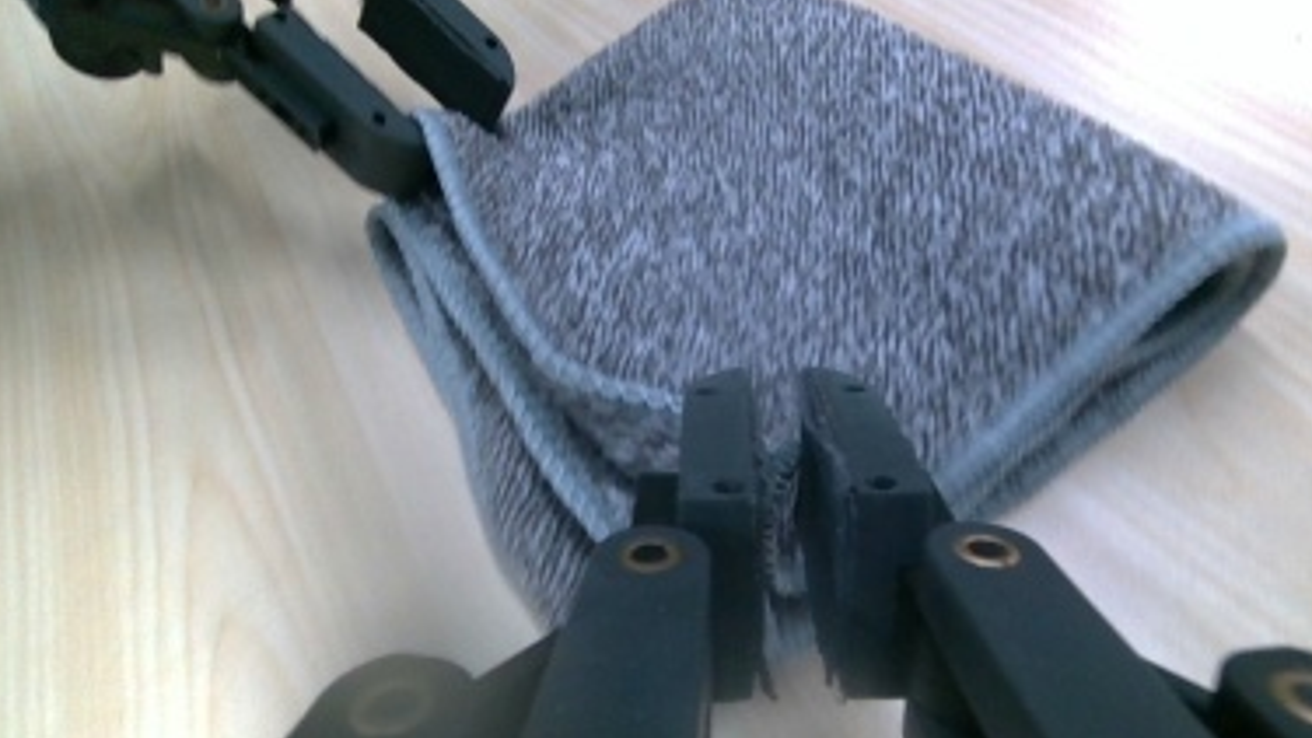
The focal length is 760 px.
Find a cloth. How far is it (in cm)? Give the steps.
Position in the image: (844, 194)
Edges: (458, 430), (1106, 130)
Size in the image = √((1106 - 458)² + (430 - 130)²) = 714 px
True size ≈ 13.9 cm
Distance = focal length · true size / size in the image = 760 · 13.9 / 714 = 14.8 cm
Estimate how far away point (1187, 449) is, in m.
0.133
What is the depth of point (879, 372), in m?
0.121
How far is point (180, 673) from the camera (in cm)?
14.5
